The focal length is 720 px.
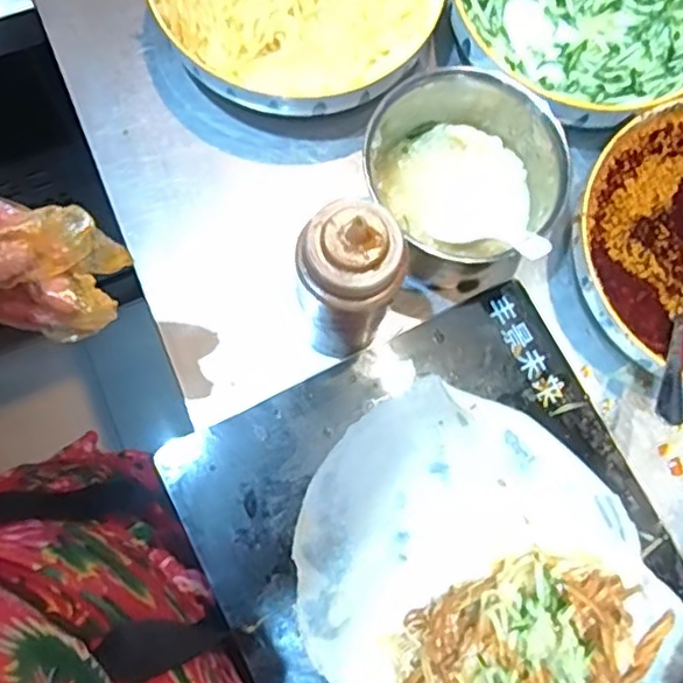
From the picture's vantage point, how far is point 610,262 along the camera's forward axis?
0.531 metres

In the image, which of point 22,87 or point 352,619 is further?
point 22,87

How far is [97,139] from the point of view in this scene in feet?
2.013

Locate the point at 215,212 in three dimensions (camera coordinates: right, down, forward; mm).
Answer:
(-101, -103, 582)

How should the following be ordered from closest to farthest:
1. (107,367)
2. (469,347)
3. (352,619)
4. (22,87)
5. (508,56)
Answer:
(352,619) → (469,347) → (508,56) → (22,87) → (107,367)

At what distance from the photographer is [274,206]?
0.590m

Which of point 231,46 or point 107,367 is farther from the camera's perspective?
point 107,367

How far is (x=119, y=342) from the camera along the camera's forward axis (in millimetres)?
1319

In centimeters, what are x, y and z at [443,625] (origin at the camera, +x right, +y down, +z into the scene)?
(6.5, 18.2, 46.3)

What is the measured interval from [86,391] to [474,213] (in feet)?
3.154

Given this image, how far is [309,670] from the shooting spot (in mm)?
478

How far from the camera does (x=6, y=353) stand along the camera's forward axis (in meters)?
1.342

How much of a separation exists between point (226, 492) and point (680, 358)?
32.8 cm

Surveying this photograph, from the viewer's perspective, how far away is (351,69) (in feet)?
1.828

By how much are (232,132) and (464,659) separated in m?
0.433

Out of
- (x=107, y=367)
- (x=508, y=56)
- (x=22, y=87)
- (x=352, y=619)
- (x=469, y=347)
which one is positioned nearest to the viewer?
(x=352, y=619)

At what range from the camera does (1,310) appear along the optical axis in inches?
15.16

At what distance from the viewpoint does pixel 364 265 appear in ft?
1.320

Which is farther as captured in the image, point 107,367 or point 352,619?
point 107,367

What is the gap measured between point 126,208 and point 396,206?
0.215m

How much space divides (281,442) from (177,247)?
0.178 meters

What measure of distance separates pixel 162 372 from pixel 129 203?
0.759 m

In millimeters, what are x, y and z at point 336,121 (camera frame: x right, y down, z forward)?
(-4, -180, 594)
